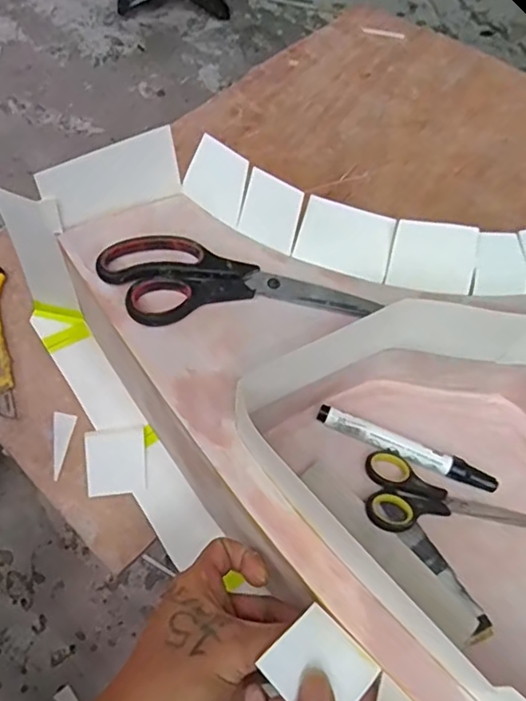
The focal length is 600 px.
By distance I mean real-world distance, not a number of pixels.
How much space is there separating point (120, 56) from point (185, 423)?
100.3 centimetres

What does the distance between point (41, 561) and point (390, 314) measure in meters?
0.526

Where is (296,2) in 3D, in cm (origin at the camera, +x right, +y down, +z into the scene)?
(7.1, -75.4, 131.7)

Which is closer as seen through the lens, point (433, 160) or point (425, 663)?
point (425, 663)

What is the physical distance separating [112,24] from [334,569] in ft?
3.952

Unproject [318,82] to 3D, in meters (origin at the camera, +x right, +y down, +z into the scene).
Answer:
(0.071, -0.350, 0.795)

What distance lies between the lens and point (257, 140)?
734 millimetres

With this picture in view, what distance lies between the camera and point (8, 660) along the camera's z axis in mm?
636

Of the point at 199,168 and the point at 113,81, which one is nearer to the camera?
the point at 199,168

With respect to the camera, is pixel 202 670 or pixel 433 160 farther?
pixel 433 160

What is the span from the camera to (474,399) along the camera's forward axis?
1.691 ft

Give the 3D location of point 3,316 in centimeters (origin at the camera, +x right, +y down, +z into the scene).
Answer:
(-25.3, -3.3, 57.1)

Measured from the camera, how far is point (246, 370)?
1.351ft

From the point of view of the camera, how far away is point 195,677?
1.003 ft

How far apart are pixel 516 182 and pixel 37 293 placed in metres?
0.564

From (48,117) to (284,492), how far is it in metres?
0.953

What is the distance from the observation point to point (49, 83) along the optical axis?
110.1 centimetres

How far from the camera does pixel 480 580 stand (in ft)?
1.457

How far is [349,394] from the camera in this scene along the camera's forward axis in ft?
1.653

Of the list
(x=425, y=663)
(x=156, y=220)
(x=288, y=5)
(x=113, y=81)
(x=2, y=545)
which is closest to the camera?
(x=425, y=663)

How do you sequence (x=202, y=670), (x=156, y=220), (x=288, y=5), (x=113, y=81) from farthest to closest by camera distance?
1. (x=288, y=5)
2. (x=113, y=81)
3. (x=156, y=220)
4. (x=202, y=670)

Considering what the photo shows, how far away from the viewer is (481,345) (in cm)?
44.4

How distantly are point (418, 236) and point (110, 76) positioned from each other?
88.8 cm
